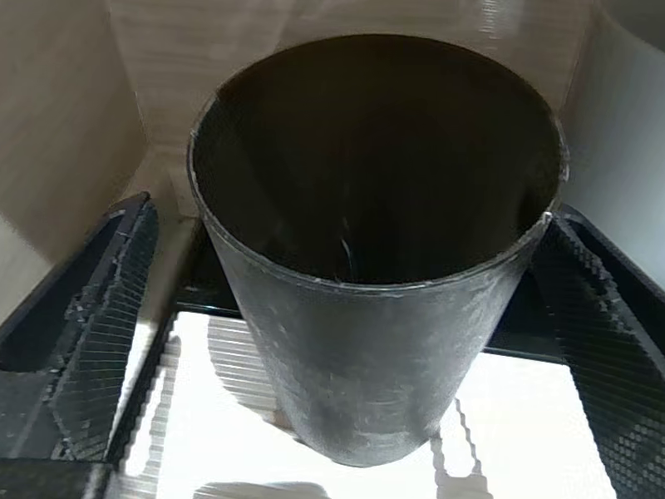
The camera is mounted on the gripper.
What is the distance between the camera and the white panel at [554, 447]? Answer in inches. Somewhere near 7.2 inches.
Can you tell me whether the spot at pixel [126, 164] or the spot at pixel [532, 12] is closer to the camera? Pretty sure it's the spot at pixel [532, 12].
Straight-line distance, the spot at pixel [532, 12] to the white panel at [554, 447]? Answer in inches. I'd say 6.6 inches.
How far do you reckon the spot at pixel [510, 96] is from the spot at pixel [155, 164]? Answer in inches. Somewhere around 10.2 inches.
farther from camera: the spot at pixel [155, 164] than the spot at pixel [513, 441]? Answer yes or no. Yes.
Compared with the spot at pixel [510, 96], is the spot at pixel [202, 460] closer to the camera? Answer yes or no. No.
